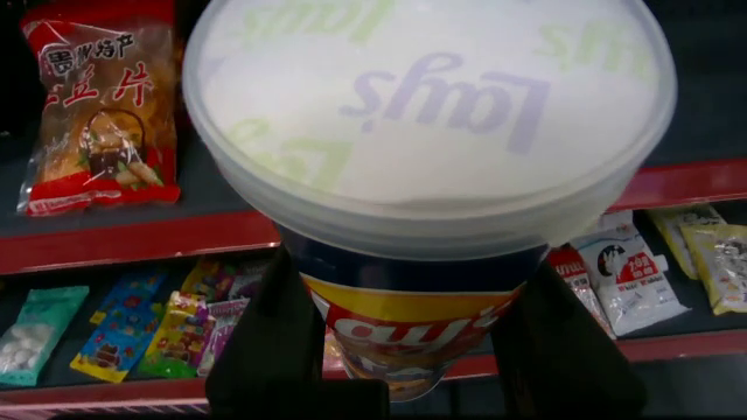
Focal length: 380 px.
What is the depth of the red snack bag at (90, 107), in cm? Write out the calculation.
Actual span ≈ 14.6 cm
Endpoints: (43, 107), (174, 107)
Span in pixels = 174 - 43 = 131 px
Distance from the camera = focal length * actual span / span in pixels = 380 * 14.6 / 131 = 42.4 cm
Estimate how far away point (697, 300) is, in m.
0.680
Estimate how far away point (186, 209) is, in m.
0.379
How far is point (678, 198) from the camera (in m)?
0.350
